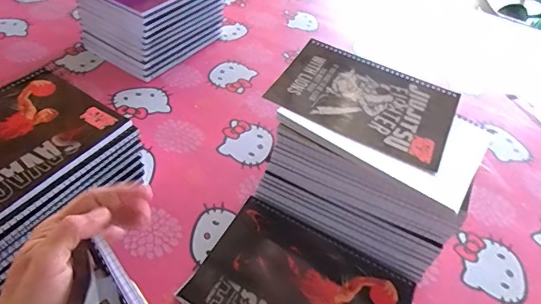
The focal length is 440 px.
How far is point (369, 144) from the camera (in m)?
0.47
